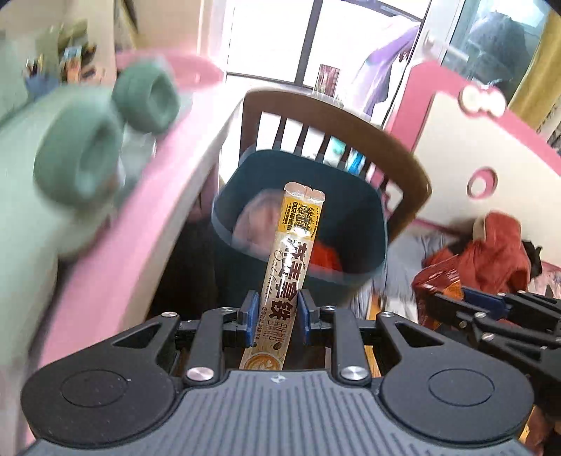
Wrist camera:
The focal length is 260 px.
<question>The surface at x=167, y=158: more than 10 centimeters from the lens or not?</question>
<answer>Yes.</answer>
<question>The surface at x=206, y=99 and the surface at x=159, y=272: which one is nearer to the camera?</question>
<answer>The surface at x=159, y=272.</answer>
<question>Which one is less deep in the scene, the surface at x=463, y=132 or the surface at x=433, y=339?</question>
<answer>The surface at x=433, y=339.</answer>
<question>For this image, determine the depth of the surface at x=130, y=210. Roughly is fine.</question>
<answer>27 centimeters.</answer>
<question>So how far away from us is the surface at x=335, y=78 in this picture? Roughly is fine.</question>
<answer>203 centimeters.</answer>
<question>What distance separates the surface at x=167, y=158 from the surface at x=463, y=132? Roughly is fine.</question>
<answer>66 centimeters.</answer>
